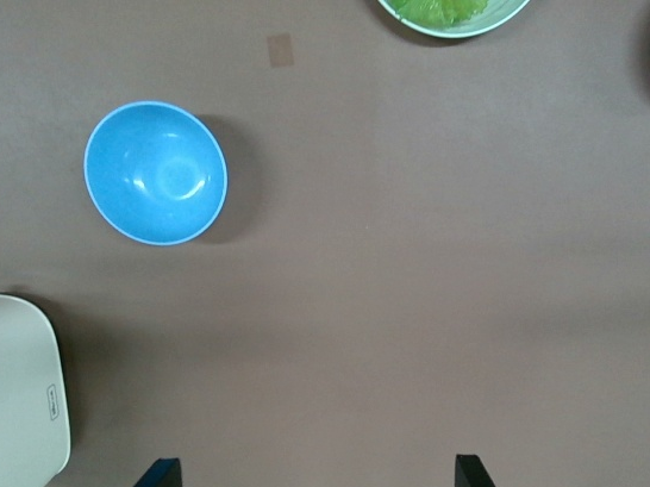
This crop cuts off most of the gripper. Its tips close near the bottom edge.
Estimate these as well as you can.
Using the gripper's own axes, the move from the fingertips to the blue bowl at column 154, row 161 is 19.7 cm left, 17.0 cm up and 33.6 cm forward.
